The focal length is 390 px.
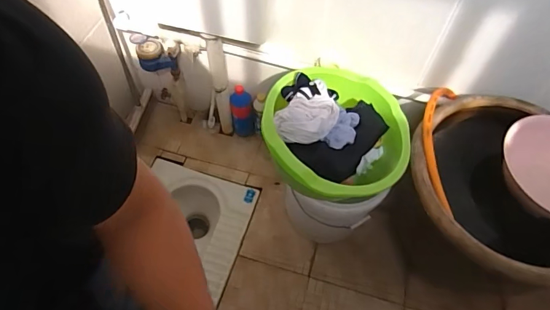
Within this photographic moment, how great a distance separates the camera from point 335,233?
1647 mm

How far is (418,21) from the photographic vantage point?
1.040 m

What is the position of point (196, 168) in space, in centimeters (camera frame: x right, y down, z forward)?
(-35.0, 5.8, 174.5)

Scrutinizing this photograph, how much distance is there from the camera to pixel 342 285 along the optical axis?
5.010ft

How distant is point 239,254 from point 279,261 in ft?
0.531

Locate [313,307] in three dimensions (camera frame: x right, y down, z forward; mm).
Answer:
(140, 556, 1496)

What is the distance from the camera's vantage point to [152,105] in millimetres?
1855

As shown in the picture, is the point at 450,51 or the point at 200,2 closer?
the point at 450,51

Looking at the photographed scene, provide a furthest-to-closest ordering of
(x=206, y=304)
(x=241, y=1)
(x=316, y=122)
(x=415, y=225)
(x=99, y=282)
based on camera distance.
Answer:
(x=415, y=225)
(x=241, y=1)
(x=316, y=122)
(x=99, y=282)
(x=206, y=304)

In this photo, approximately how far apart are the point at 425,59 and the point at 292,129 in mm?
472

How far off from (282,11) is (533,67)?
0.730 metres

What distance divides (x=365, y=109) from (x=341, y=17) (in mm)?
285

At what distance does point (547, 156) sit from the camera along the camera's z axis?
990mm

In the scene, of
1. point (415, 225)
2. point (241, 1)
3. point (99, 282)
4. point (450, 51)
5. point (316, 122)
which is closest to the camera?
point (99, 282)

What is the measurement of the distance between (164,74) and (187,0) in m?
0.452

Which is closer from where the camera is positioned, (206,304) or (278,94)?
(206,304)

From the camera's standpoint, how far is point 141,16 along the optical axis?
134.2 cm

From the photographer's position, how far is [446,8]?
38.01 inches

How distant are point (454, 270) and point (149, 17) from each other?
1.450 m

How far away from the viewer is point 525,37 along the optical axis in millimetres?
997

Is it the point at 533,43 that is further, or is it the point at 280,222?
the point at 280,222

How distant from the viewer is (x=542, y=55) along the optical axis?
102.3 centimetres

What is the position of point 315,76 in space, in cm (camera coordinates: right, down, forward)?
(12.1, -23.8, 117.1)
